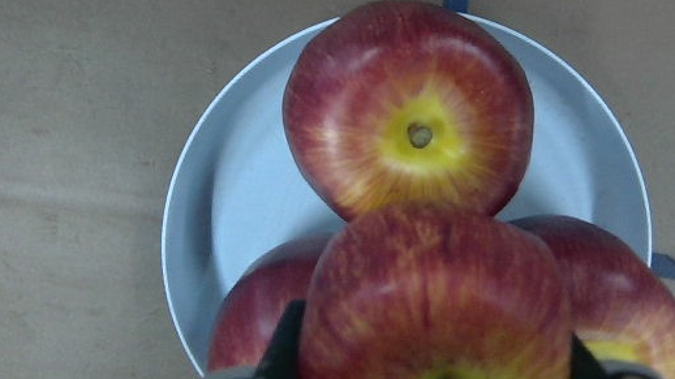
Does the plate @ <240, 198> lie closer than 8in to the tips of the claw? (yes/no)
yes
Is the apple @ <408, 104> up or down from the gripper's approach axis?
Go up.
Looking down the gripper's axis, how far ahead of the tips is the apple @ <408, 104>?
1.4cm more.
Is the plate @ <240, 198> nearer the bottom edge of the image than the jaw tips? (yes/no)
No.
